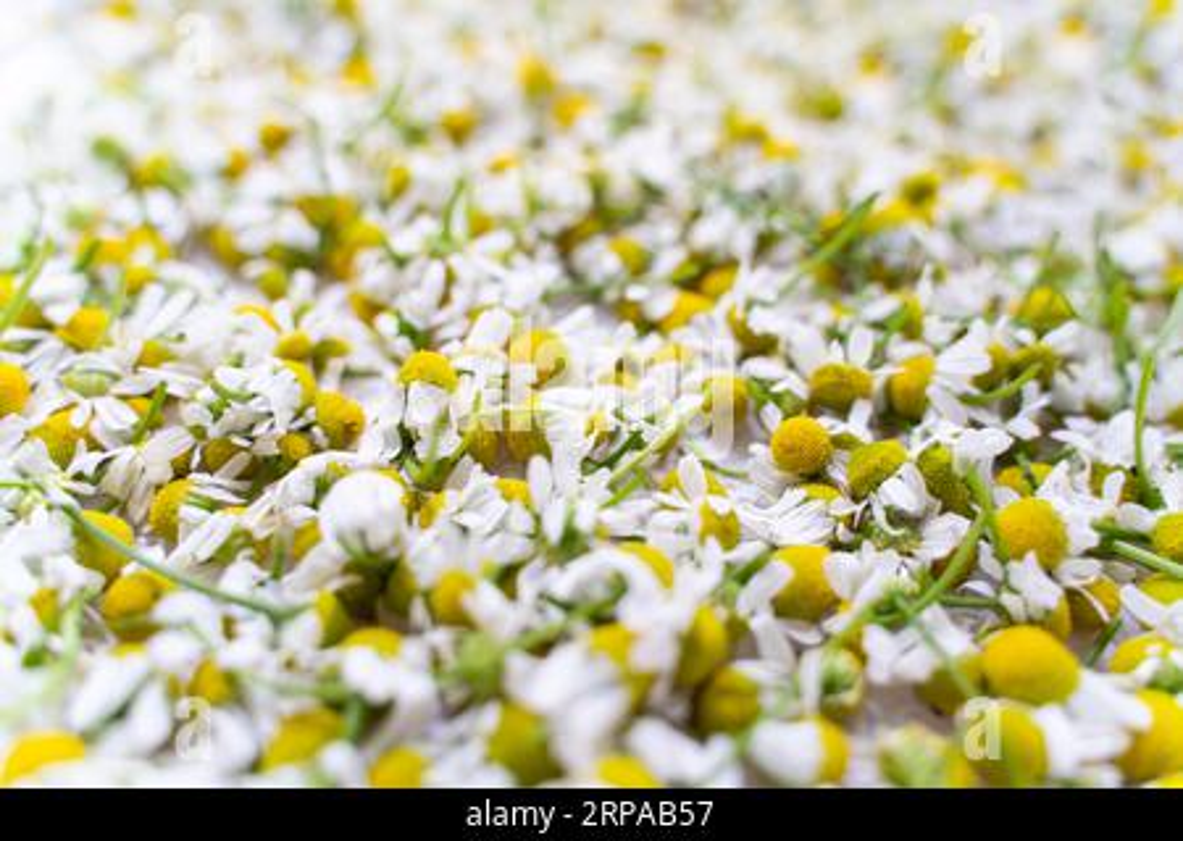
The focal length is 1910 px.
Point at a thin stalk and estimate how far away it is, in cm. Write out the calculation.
Position in the image: (182, 576)
Endpoints: (61, 508), (290, 618)
Apparent span = √((290 - 61)² + (618 - 508)²) = 254 px
Real span ≈ 1.9 cm
Distance from the camera = focal length · real span / apparent span = 1910 · 1.9 / 254 = 14.3 cm
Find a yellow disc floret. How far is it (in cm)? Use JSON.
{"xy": [1029, 666], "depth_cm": 14.4}
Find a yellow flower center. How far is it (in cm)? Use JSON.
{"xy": [301, 737], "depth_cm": 13.9}
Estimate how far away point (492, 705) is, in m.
0.14
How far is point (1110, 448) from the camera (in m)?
0.17
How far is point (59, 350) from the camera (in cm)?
17.3
